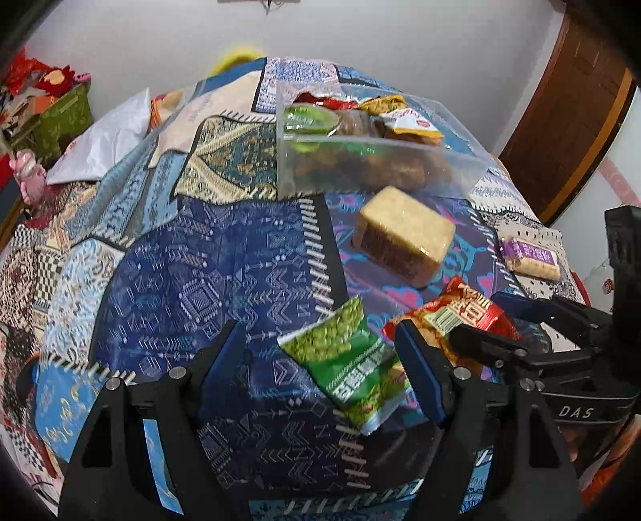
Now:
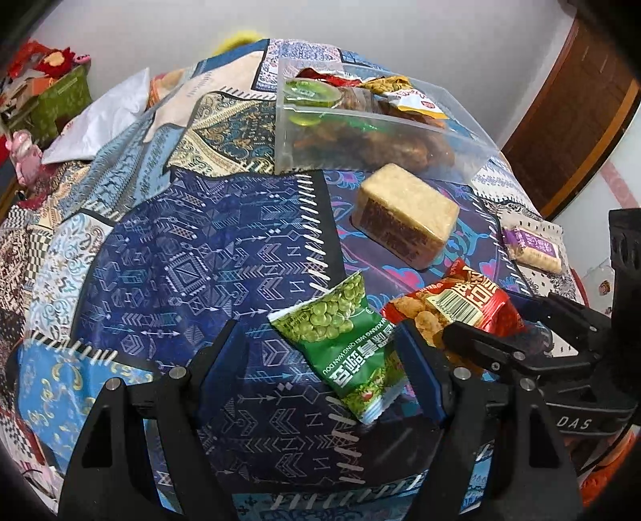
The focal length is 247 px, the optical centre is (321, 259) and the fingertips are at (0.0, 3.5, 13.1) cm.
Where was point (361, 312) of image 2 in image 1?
[358, 334]
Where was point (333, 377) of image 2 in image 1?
[336, 393]
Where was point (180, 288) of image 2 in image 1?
[194, 314]
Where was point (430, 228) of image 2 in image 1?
[426, 250]
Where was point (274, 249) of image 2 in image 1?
[281, 275]
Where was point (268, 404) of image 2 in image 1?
[280, 418]
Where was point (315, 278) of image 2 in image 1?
[320, 301]
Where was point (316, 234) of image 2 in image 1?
[319, 259]
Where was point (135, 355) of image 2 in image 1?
[153, 376]
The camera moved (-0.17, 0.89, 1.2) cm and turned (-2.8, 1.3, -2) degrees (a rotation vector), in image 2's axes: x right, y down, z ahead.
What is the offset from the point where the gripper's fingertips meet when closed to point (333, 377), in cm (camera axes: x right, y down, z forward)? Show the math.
Same point in image 1: (336, 393)
Lens distortion: too large to triangulate
Depth ≈ 11.6 cm
Right of the camera ≈ 0.6 cm
Down from the camera ≈ 6.1 cm
From the fingertips = (right, down, depth) − fingertips = (0.6, 6.1, 11.6) − (0.0, 3.5, 13.1) = (0.6, 2.6, -1.5) cm
Between the fingers? no
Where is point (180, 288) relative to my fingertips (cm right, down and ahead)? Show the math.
Same point in image 1: (194, 314)
Lens distortion: too large to triangulate
Depth ≈ 14.0 cm
Right of the camera ≈ -9.1 cm
Down from the camera ≈ 1.9 cm
From the fingertips = (right, down, depth) − fingertips = (-9.1, 1.9, 14.0) − (0.0, 3.5, 13.1) = (-9.1, -1.6, 0.9) cm
Between the fingers? no
